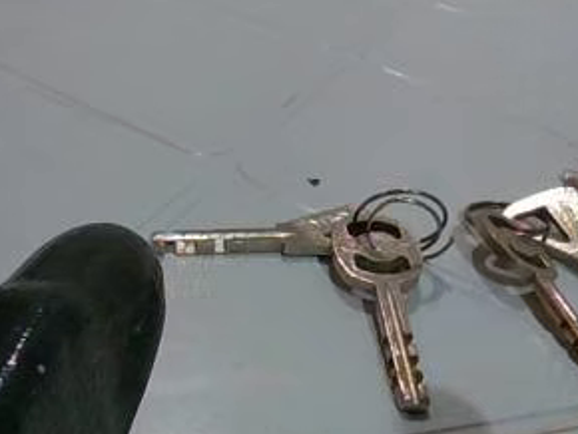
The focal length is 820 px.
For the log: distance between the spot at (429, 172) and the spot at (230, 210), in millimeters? About 66 millimeters
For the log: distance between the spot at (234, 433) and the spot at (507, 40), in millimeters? About 276 millimeters
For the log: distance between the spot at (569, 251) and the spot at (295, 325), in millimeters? About 80 millimeters
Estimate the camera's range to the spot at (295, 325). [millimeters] About 165 millimeters
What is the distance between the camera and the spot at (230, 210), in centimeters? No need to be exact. About 20 centimeters
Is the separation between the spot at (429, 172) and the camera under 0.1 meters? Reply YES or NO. NO
